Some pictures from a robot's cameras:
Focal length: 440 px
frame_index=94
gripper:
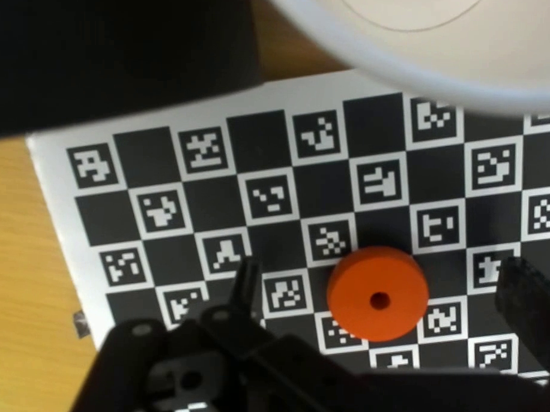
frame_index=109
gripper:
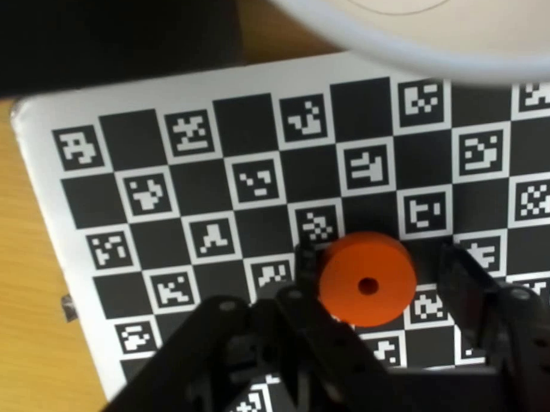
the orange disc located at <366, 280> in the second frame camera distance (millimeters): 163
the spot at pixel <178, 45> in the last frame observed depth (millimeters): 79
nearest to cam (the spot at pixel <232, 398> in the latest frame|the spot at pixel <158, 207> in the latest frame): spot at pixel <232, 398> in the latest frame
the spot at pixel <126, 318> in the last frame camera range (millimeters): 182
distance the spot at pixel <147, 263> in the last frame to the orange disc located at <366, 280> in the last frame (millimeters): 84
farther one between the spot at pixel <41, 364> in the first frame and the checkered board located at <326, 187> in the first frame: spot at pixel <41, 364> in the first frame
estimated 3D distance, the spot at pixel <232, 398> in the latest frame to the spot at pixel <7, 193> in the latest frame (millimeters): 136
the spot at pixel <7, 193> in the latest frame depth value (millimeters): 190
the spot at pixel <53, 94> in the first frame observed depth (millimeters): 63
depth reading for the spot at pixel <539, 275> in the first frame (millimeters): 134
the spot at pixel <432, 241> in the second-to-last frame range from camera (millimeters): 161
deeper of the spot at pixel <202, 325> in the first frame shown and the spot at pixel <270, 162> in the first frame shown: spot at pixel <270, 162> in the first frame shown
